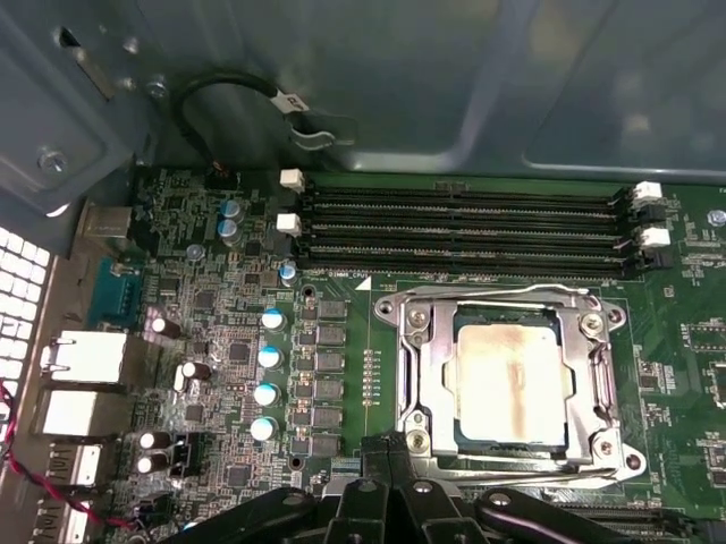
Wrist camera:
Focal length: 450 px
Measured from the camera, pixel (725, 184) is 20.1 cm away.
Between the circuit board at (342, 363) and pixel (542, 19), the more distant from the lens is the circuit board at (342, 363).
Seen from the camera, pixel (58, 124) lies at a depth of 12.4 cm.
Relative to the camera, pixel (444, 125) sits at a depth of 17.5 cm.
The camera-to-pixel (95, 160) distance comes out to 14.1 cm.
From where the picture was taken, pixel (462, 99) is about 16.0 cm away.
